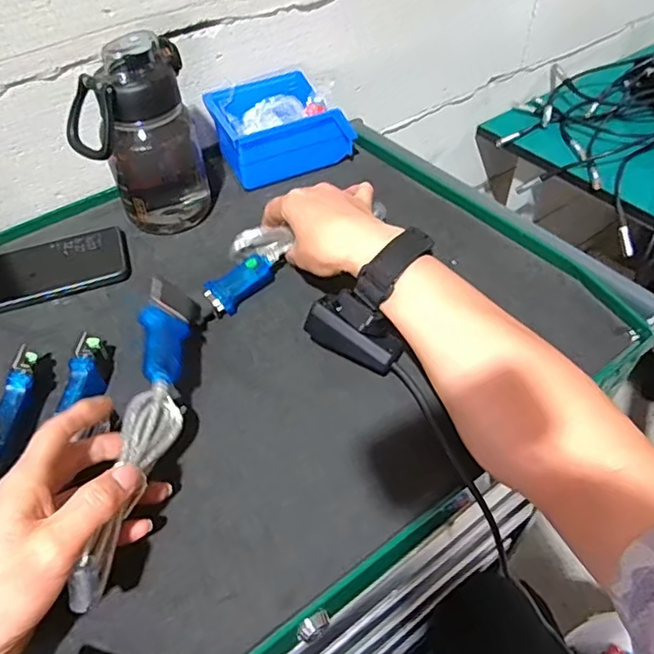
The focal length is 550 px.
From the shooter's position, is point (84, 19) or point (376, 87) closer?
point (84, 19)

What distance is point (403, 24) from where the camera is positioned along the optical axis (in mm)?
718

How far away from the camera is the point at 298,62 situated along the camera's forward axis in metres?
0.639

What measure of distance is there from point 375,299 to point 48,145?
37.2cm

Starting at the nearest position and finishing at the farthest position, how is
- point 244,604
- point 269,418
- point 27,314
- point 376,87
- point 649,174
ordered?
point 244,604 → point 269,418 → point 27,314 → point 376,87 → point 649,174

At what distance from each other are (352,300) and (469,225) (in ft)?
0.672

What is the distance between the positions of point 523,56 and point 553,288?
1.976 ft

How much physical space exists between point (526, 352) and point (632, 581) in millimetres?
132

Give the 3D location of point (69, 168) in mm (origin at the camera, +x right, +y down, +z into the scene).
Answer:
(-265, -163, 551)

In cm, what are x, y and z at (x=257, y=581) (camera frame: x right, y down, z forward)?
(-4.1, 15.0, 32.4)

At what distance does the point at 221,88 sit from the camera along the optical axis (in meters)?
0.596

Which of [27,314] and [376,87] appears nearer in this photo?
[27,314]

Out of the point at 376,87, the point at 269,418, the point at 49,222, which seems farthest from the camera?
the point at 376,87

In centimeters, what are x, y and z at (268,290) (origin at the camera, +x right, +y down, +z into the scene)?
(-5.3, -3.3, 49.1)

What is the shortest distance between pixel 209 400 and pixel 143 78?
285mm

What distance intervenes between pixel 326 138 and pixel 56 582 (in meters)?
0.486

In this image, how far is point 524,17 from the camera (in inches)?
33.65

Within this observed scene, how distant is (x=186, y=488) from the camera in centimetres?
36.5

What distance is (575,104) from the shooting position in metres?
0.927

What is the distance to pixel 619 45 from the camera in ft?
3.515

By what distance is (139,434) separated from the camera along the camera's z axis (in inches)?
13.51

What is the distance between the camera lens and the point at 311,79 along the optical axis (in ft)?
2.157

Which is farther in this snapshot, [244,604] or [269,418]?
[269,418]
